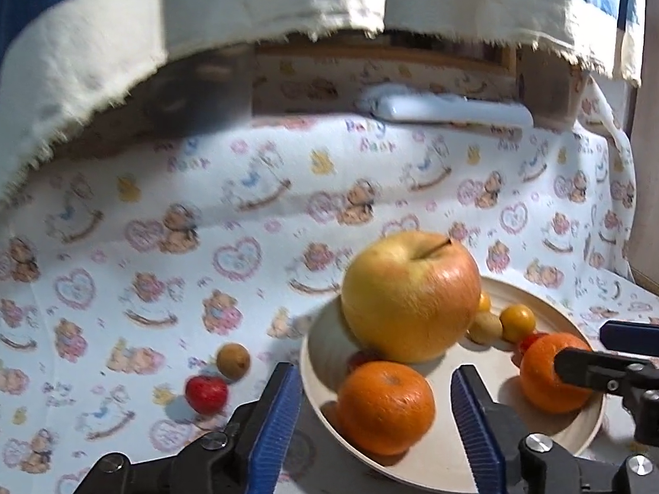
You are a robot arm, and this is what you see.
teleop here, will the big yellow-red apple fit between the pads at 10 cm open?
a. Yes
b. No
a. Yes
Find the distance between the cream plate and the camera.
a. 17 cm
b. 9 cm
a. 17 cm
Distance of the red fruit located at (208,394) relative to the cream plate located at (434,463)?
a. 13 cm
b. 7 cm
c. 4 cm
a. 13 cm
